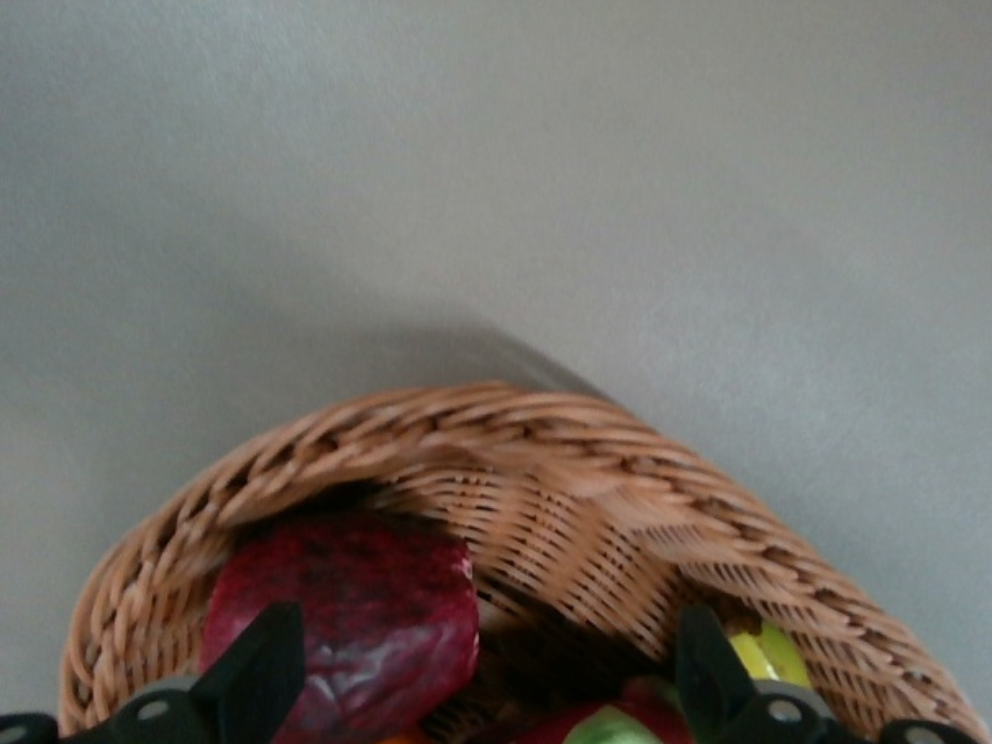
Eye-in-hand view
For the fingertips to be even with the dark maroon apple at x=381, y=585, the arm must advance 0.5 in.
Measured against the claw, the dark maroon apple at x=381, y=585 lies left.
